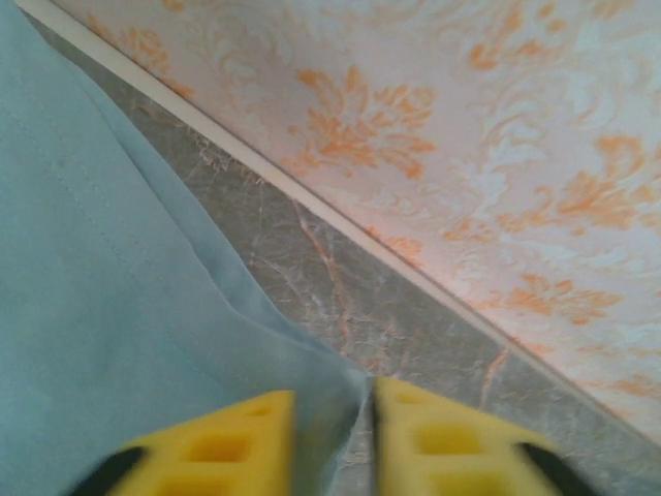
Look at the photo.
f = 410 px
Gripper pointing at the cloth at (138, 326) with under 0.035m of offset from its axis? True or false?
False.
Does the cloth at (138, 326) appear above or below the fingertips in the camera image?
Above.
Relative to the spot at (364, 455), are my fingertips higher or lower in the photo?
Higher.
